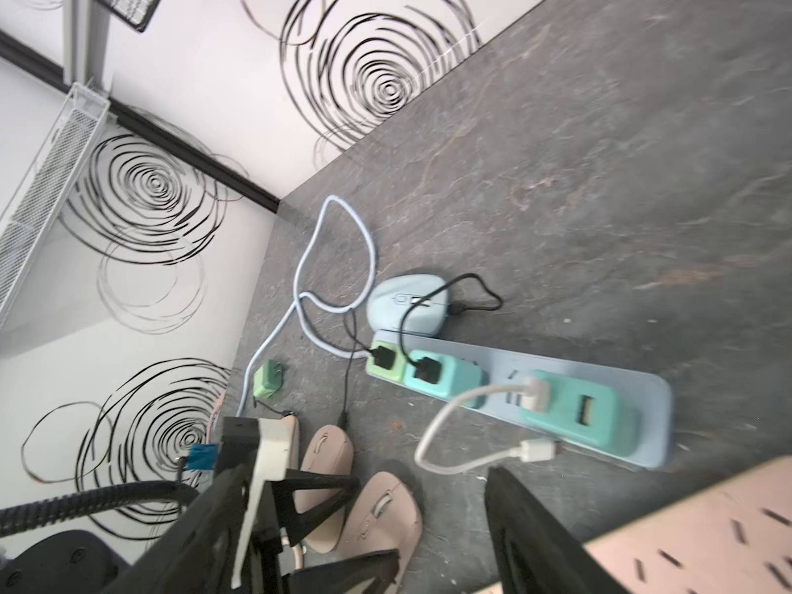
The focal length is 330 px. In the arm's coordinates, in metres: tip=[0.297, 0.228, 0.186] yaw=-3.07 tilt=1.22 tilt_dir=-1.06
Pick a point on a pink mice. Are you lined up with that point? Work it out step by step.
Pink mice: at (364, 513)
Going straight down, the gripper lands at: (598, 501)
Offset right in the picture: about -0.165 m
Offset up in the picture: about -0.006 m
Picture right, in the arm's axes = (cos(yaw), sin(yaw)) = (cos(-3.07), sin(-3.07)) = (-0.997, -0.072)
Picture up, in the arm's axes = (-sin(yaw), cos(yaw)) = (0.072, -0.997)
Move = offset right * picture right + offset up * picture up = -0.165 * (-0.997, -0.072) + (-0.006) * (0.072, -0.997) = (0.164, 0.018) m
Goal = tip + move = (0.297, 0.228) + (0.164, 0.018) = (0.461, 0.246) m
Length of the move = sqrt(0.164^2 + 0.018^2) = 0.165 m
Lined up (within 0.02 m)? 0.165 >= 0.02, so no
